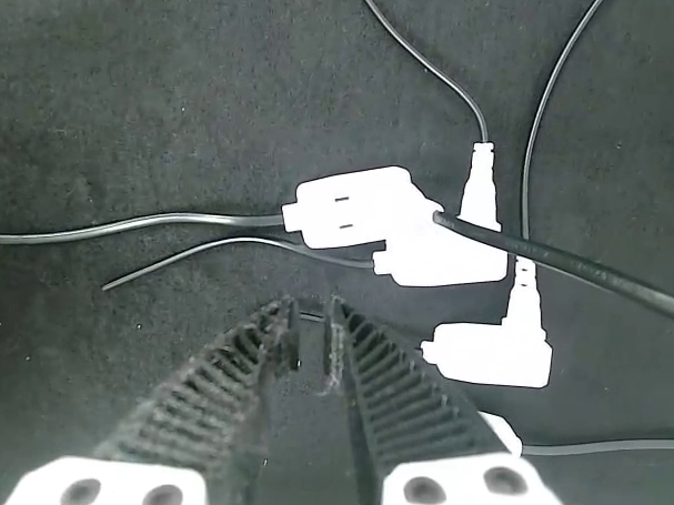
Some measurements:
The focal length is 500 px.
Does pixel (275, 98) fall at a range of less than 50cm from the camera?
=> yes
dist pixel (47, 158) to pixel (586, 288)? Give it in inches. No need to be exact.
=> 11in
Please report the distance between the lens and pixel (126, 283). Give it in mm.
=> 248mm
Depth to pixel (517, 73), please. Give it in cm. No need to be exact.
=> 24cm
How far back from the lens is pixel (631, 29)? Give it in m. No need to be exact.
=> 0.23m
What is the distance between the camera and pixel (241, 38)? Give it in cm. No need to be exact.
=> 23cm
